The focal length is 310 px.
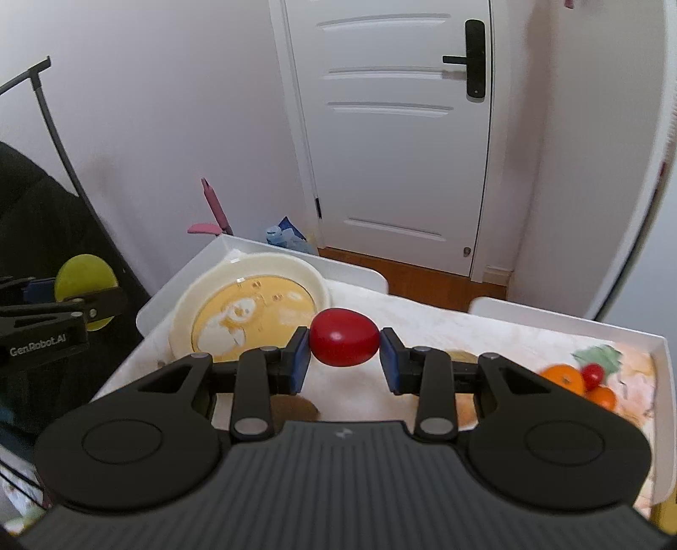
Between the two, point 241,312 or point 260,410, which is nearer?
point 260,410

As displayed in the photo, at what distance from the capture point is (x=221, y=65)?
2.883 ft

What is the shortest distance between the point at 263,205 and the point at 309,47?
69.0 centimetres

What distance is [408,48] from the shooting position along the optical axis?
905mm

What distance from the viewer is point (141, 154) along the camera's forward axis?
73.0 cm

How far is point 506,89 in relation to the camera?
33.07 inches

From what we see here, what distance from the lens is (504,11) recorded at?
66.2 cm

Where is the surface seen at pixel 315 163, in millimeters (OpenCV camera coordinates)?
(-126, -443, 1404)

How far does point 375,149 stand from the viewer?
123.3 cm

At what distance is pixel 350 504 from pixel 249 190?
1249 mm

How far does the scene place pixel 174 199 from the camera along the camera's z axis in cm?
88.3

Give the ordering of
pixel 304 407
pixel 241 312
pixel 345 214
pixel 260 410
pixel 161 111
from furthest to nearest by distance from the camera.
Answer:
pixel 345 214
pixel 161 111
pixel 241 312
pixel 304 407
pixel 260 410

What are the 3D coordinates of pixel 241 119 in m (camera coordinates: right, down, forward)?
(-0.375, -0.519, 1.050)

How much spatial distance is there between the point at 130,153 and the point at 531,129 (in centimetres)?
126.2

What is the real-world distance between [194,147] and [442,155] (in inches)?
34.86

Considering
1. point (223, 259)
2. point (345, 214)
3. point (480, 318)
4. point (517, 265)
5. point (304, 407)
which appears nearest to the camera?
point (304, 407)

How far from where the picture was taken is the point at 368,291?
399mm

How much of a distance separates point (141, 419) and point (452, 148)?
3.969 ft

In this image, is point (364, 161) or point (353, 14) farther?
point (364, 161)

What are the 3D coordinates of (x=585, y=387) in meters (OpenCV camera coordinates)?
(0.257, 0.135, 0.241)

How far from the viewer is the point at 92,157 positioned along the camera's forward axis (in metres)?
0.590

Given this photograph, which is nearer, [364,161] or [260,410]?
[260,410]

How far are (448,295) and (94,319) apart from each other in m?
1.391
